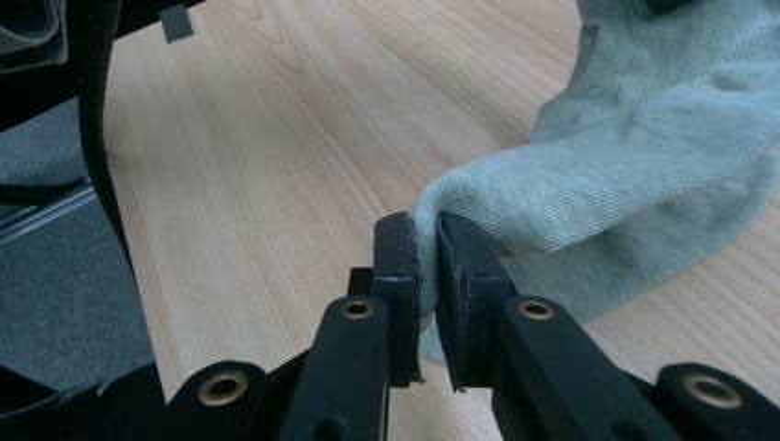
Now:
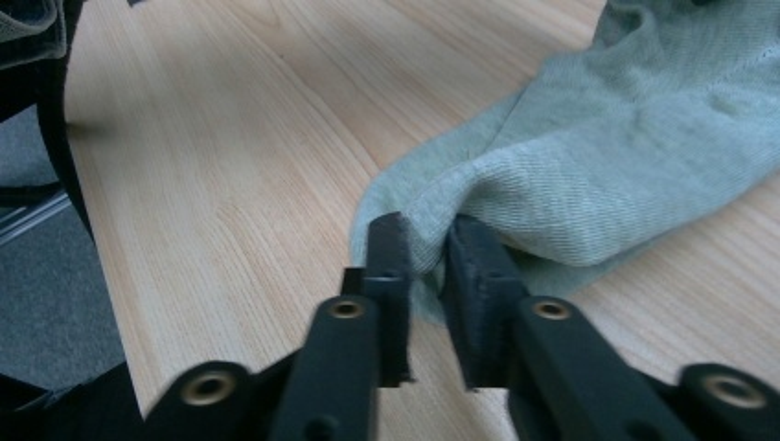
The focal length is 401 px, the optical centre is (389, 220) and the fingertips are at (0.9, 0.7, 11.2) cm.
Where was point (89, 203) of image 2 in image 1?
[127, 226]
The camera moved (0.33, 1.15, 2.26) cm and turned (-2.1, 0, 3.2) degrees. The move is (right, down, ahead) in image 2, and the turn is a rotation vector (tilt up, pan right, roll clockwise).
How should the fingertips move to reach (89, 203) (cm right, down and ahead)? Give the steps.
Same point in image 1: (127, 226)
Lens distortion: small
Corrected for the turn = (127, 226) rotated by (2.1, 0, -3.2) degrees = (127, 226)
Disparity in x = 127 - 89 = 38 px
Pixels from centre = 127 - 389 = -262 px
Depth = (focal length * move right - pixels from centre * move ahead) / disparity = (401 * 0.33 - (-262) * 2.26) / 38 = (132.33 - (-592.12)) / 38 = 724.45 / 38 = 19.1 cm
Right of the camera = (x - centre x) * depth / focal length = (89 - 389) * 19.1 / 401 = -14.3 cm
Down from the camera = (y - centre y) * depth / focal length = (203 - 220) * 19.1 / 401 = -0.8 cm
Offset = (right, down, depth) - fingertips = (-14.3, -0.8, 19.1) - (0.9, 0.7, 11.2) = (-15.2, -1.5, 7.9) cm
Between the fingers? no
